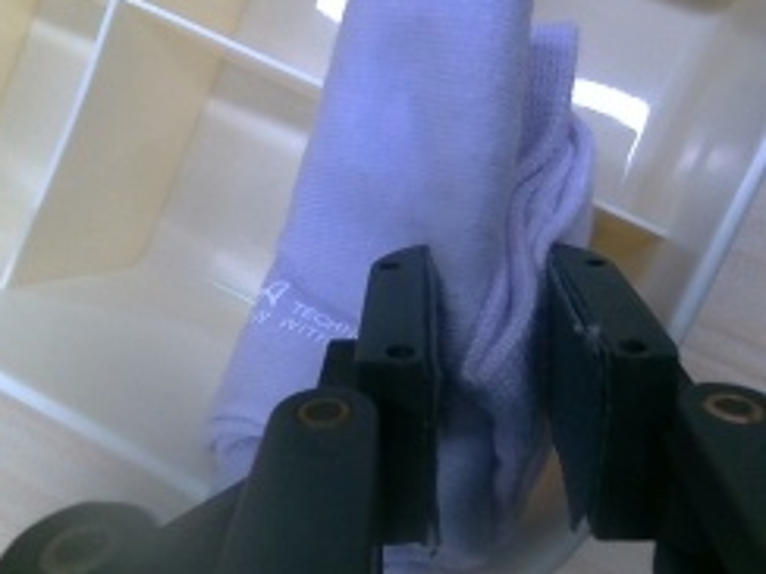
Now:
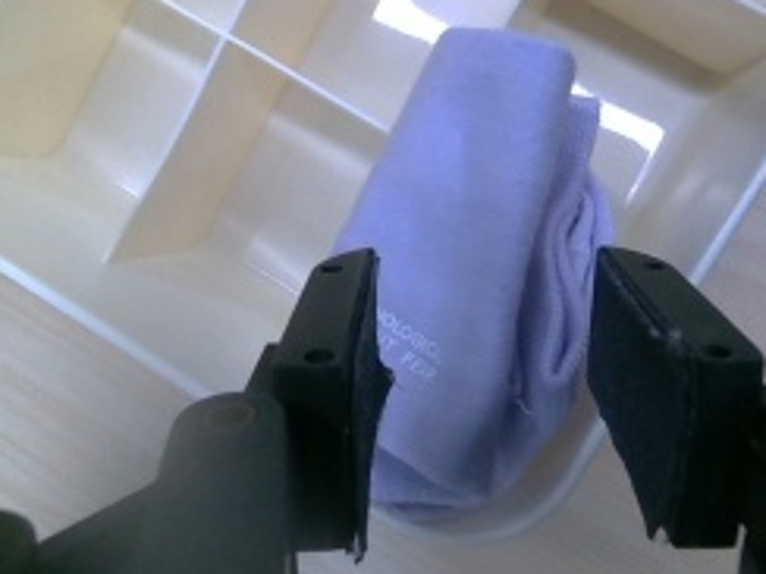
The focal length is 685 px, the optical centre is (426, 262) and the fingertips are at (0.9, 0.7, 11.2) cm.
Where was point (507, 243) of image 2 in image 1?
[464, 237]
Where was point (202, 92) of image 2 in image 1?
[98, 66]
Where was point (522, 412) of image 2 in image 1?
[500, 453]
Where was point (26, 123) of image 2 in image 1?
out of view
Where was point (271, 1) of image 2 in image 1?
out of view
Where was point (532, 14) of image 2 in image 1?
out of view
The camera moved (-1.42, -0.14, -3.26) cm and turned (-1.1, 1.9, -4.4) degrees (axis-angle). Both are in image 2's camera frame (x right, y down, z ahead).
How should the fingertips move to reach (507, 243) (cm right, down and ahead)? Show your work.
Match in image 1: (464, 237)
Lens distortion: small
With the camera's turn undone = (464, 237) rotated by (1.1, -1.9, 4.4) degrees = (444, 226)
Shift in x = 444 - 507 = -63 px
Pixels from centre = 444 - 426 = 18 px
Depth = (focal length * move right - pixels from centre * move ahead) / shift = (685 * (-1.42) - 18 * (-3.26)) / (-63) = (-972.7 - (-58.68)) / (-63) = -914.02 / (-63) = 14.5 cm
Right of the camera = (x - centre x) * depth / focal length = (507 - 426) * 14.5 / 685 = 1.7 cm
Down from the camera = (y - centre y) * depth / focal length = (243 - 262) * 14.5 / 685 = -0.4 cm
Offset = (right, down, depth) - fingertips = (1.7, -0.4, 14.5) - (0.9, 0.7, 11.2) = (0.8, -1.1, 3.3) cm
If I closed now, would that point be between the fingertips? no
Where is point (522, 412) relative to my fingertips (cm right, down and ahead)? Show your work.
Match in image 1: (500, 453)
Lens distortion: small
With the camera's turn undone = (500, 453) rotated by (1.1, -1.9, 4.4) degrees = (463, 443)
Shift in x = 463 - 522 = -59 px
Pixels from centre = 463 - 426 = 37 px
Depth = (focal length * move right - pixels from centre * move ahead) / shift = (685 * (-1.42) - 37 * (-3.26)) / (-59) = (-972.7 - (-120.62)) / (-59) = -852.08 / (-59) = 14.4 cm
Right of the camera = (x - centre x) * depth / focal length = (522 - 426) * 14.4 / 685 = 2.0 cm
Down from the camera = (y - centre y) * depth / focal length = (412 - 262) * 14.4 / 685 = 3.2 cm
Offset = (right, down, depth) - fingertips = (2.0, 3.2, 14.4) - (0.9, 0.7, 11.2) = (1.1, 2.5, 3.2) cm
If I closed now, would that point be between the fingertips? no
